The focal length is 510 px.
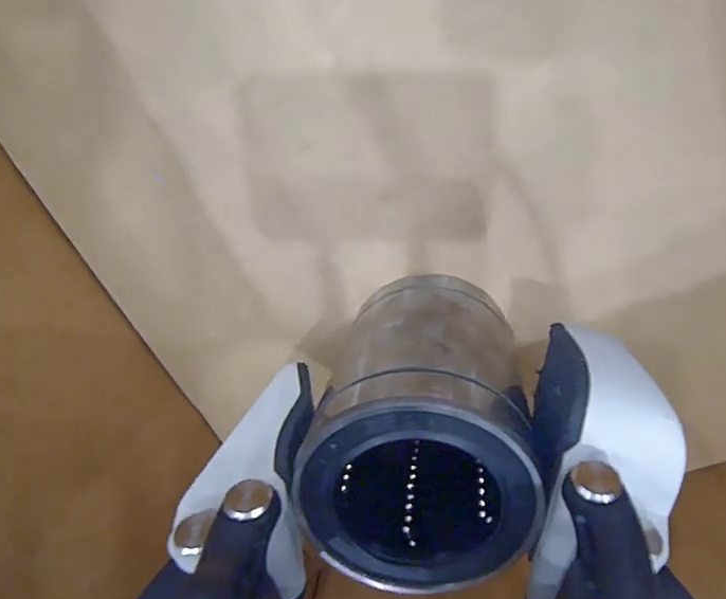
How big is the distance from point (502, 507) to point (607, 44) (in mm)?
110

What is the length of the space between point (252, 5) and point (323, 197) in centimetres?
4.6

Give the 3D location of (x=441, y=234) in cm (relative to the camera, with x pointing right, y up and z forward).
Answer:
(2.1, 1.8, 14.2)

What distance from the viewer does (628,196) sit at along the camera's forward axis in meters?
0.129

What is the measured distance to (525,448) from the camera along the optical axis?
0.293 ft

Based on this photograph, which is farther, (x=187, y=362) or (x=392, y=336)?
(x=187, y=362)

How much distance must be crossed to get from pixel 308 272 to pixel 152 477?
0.076m

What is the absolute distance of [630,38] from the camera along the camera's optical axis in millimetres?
117

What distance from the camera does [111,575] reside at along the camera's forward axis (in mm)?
130

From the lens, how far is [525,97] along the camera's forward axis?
126mm

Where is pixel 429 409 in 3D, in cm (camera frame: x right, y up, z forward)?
(1.1, -1.9, 8.7)

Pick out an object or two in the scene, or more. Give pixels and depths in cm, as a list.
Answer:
- metal cylinder (417,421): 8.8 cm

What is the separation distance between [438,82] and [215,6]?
5.5 centimetres

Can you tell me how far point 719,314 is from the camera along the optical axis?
13.5 centimetres

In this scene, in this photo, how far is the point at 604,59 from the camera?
0.393 ft

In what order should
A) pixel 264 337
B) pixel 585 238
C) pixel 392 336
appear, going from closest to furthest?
pixel 392 336
pixel 585 238
pixel 264 337

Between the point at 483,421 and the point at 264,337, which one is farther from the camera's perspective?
the point at 264,337

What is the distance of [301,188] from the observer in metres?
0.144
